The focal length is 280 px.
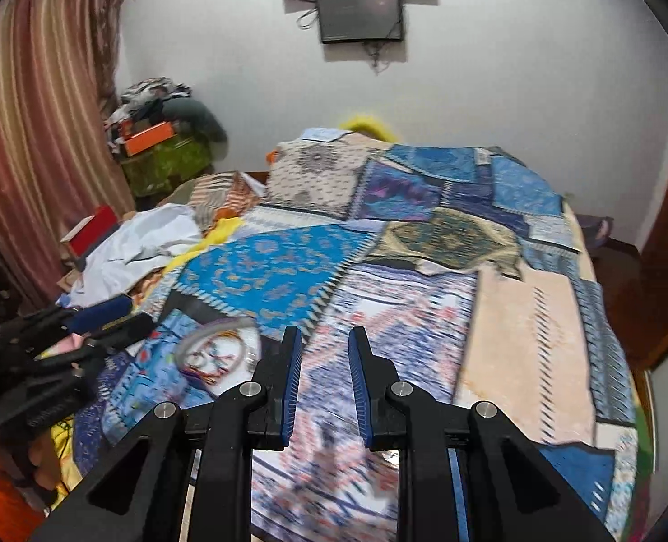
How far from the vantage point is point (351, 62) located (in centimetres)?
111.0

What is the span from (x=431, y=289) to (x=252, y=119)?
1.584 metres

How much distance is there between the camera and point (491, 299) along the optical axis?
27.8 centimetres

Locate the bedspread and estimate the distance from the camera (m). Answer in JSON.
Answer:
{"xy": [420, 294], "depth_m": 0.316}

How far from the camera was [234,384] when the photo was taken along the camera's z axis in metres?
0.238

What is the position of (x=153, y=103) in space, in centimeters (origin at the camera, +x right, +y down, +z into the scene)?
(-100.0, -94.3, 111.3)

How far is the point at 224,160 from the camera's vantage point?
168.7 centimetres

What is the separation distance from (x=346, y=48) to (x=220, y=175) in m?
0.892

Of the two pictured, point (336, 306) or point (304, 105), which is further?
point (304, 105)

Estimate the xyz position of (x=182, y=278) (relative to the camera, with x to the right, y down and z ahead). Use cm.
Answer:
(-22.3, 1.2, 37.0)

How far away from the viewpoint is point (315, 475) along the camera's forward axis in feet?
0.521

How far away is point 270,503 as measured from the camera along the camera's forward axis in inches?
5.32

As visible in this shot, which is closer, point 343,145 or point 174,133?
point 343,145

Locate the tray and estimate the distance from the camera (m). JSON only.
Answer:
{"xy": [215, 353], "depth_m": 0.267}

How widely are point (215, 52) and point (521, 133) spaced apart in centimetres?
177.7

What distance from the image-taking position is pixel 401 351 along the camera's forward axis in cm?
23.3

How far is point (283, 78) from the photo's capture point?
124.0 centimetres

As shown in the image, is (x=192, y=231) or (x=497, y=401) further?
(x=192, y=231)

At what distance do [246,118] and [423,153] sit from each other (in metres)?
1.218
